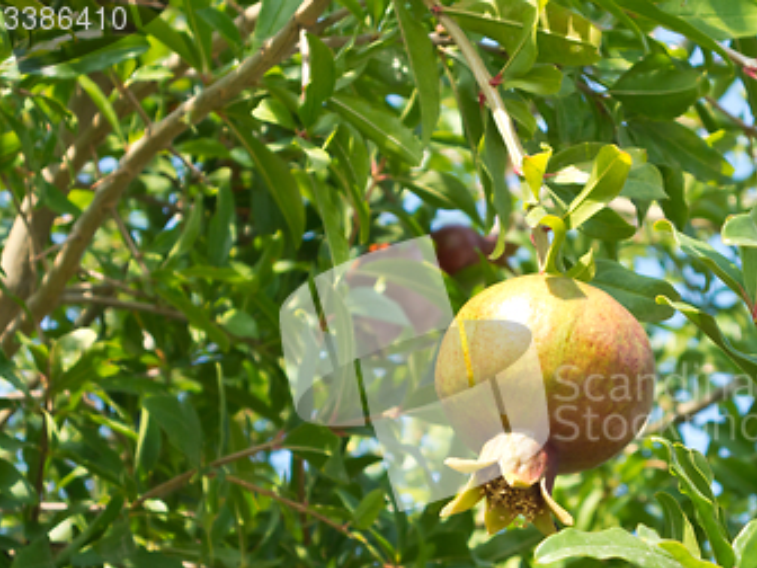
Question: For a 8cm opening, is the pomegranate calyx narrow enough? Return a boolean.
Answer: true

Question: Quick one: depth of the ripe pomegranate near <568, 384>?
Answer: roughly 49.6cm

Question: Compared to 10cm, is the ripe pomegranate near <568, 384> wider? Return a boolean.
Answer: false

